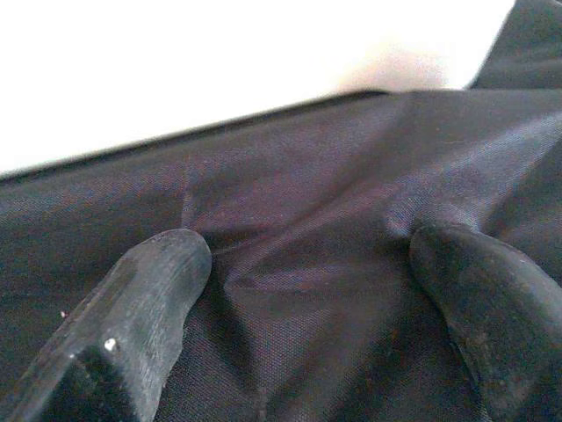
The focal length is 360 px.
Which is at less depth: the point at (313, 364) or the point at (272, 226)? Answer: point at (313, 364)
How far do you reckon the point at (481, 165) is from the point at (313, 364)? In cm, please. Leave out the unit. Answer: 7.7
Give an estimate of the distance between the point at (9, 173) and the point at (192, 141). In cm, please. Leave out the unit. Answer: 5.8
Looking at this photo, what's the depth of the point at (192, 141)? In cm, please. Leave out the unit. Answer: 11.2
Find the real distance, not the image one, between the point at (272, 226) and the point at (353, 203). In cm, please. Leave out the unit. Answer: 2.5
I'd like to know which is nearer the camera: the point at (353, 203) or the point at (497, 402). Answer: point at (497, 402)
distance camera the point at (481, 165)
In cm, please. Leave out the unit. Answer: 10.8
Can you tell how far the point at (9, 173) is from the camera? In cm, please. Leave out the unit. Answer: 11.1
